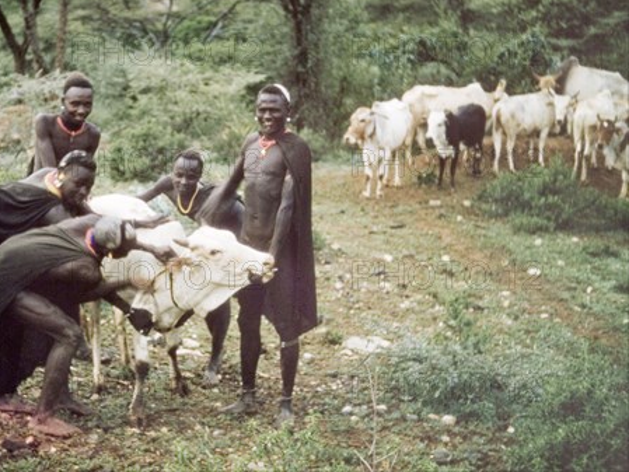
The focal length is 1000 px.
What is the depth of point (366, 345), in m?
7.586
